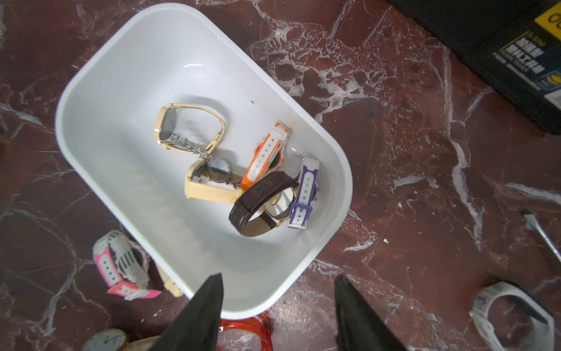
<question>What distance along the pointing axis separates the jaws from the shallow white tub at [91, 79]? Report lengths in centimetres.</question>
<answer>13.0 cm in the pointing direction.</answer>
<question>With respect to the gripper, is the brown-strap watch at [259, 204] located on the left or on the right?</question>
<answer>Left, that's it.</answer>
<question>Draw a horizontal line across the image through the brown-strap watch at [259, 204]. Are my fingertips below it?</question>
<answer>Yes.</answer>
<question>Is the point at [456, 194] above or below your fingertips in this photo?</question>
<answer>The point at [456, 194] appears above the fingertips in the photo.</answer>
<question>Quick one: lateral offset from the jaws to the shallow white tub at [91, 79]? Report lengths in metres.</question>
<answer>That's 0.168 m to the left.</answer>
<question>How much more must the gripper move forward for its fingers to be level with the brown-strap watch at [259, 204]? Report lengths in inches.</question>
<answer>Roughly 2.9 in ahead of the tips.</answer>
